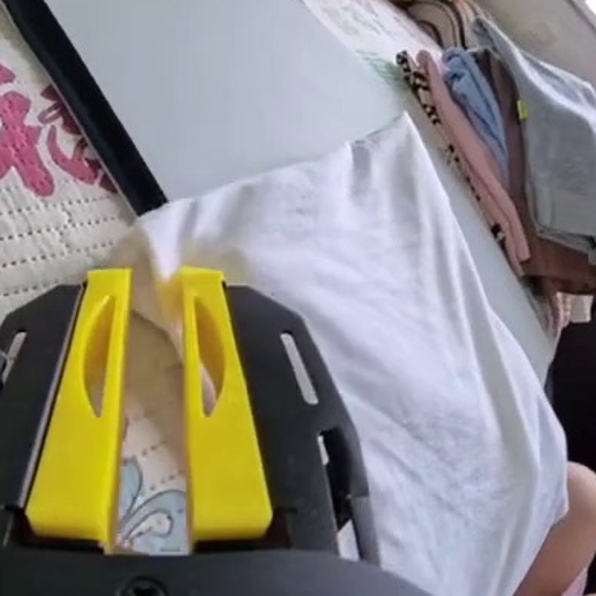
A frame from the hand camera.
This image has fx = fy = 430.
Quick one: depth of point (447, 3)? Point (447, 3) sits about 124.9 centimetres away.
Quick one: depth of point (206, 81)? Point (206, 81) sits about 28.4 centimetres away.
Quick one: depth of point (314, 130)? Point (314, 130) sits about 35.0 centimetres away.
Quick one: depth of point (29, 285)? Point (29, 285) sits about 15.2 centimetres away.
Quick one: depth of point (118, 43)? Point (118, 43) sits about 24.3 centimetres away.
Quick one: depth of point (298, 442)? Point (298, 442) sits about 7.8 centimetres away.
